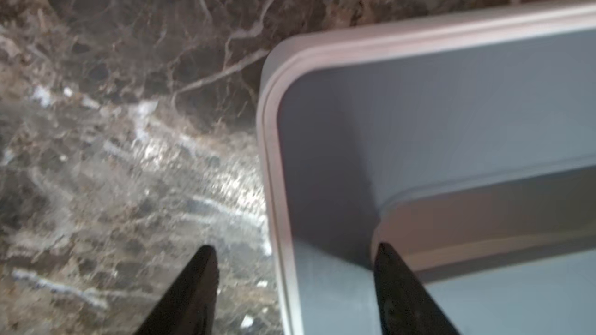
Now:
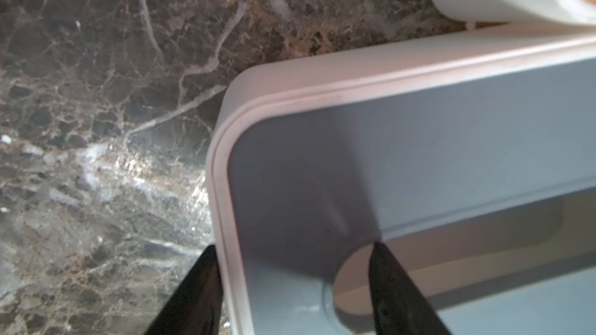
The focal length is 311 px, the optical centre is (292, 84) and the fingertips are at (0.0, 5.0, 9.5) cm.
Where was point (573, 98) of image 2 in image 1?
out of view
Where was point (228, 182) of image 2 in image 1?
[277, 130]
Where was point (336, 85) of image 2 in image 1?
[384, 39]
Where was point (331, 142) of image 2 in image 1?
[377, 96]
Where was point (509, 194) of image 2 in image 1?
[552, 159]
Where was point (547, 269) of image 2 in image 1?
[590, 238]
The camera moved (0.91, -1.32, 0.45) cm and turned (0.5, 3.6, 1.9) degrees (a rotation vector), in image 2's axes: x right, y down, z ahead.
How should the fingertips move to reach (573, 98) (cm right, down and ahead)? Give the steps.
Match in image 1: out of view, so can't triangulate
Depth: about 9.3 cm
Right of the camera = (x - centre x) * depth / focal length = (573 - 292) * 9.3 / 311 = 8.4 cm
Down from the camera = (y - centre y) * depth / focal length = (98 - 84) * 9.3 / 311 = 0.4 cm
Offset = (right, down, depth) - fingertips = (8.4, 0.4, 9.3) - (0.0, 5.0, 9.5) = (8.4, -4.6, -0.2) cm
Between the fingers? no
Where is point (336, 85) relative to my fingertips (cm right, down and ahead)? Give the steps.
Match in image 1: (384, 39)
Lens distortion: small
Corrected for the turn = (384, 39) rotated by (-0.5, -3.6, -1.9) degrees = (362, 40)
Disparity in y = 40 - 85 = -45 px
Pixels from centre = 40 - 84 = -44 px
Depth = (focal length * move down - pixels from centre * move ahead) / disparity = (311 * (-1.32) - (-44) * 0.45) / (-45) = (-410.52 - (-19.8)) / (-45) = -390.72 / (-45) = 8.7 cm
Right of the camera = (x - centre x) * depth / focal length = (336 - 292) * 8.7 / 311 = 1.2 cm
Down from the camera = (y - centre y) * depth / focal length = (85 - 84) * 8.7 / 311 = 0.0 cm
Offset = (right, down, depth) - fingertips = (1.2, 0.0, 8.7) - (0.0, 5.0, 9.5) = (1.2, -5.0, -0.8) cm
Between the fingers? no
